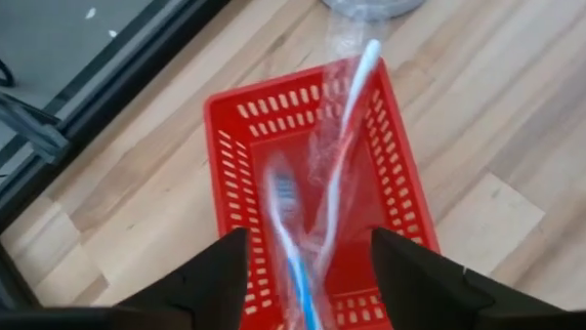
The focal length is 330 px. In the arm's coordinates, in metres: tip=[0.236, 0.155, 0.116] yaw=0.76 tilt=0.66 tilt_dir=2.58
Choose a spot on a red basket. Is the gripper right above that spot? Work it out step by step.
Red basket: at (222, 113)
Going straight down, the gripper lands at: (328, 261)
Offset right in the image ≈ -0.064 m
Offset up in the image ≈ 0.094 m
Image right, in the arm's axes = (cos(yaw), sin(yaw)) = (cos(0.76), sin(0.76)) = (0.725, 0.689)
Image up, in the arm's axes = (-sin(yaw), cos(yaw)) = (-0.689, 0.725)
Move = offset right × image right + offset up × image up = -0.064 × (0.725, 0.689) + 0.094 × (-0.689, 0.725) = (-0.111, 0.024) m
New position = tip + move = (0.236, 0.155) + (-0.111, 0.024) = (0.125, 0.179) m
Distance to move = √((-0.111)² + 0.024²) = 0.114 m
Lined up (within 0.02 m)? 0.114 ≥ 0.02, so no
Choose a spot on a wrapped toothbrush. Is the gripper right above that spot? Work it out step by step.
Wrapped toothbrush: at (295, 256)
Going straight down, the gripper lands at: (328, 261)
Offset right in the image ≈ -0.018 m
Offset up in the image ≈ 0.003 m
Image right, in the arm's axes = (cos(yaw), sin(yaw)) = (cos(0.76), sin(0.76)) = (0.725, 0.689)
Image up, in the arm's axes = (-sin(yaw), cos(yaw)) = (-0.689, 0.725)
Move = offset right × image right + offset up × image up = -0.018 × (0.725, 0.689) + 0.003 × (-0.689, 0.725) = (-0.015, -0.010) m
New position = tip + move = (0.236, 0.155) + (-0.015, -0.010) = (0.221, 0.145) m
Distance to move = √((-0.015)² + (-0.010)²) = 0.018 m
Lined up (within 0.02 m)? 0.018 < 0.02, so yes
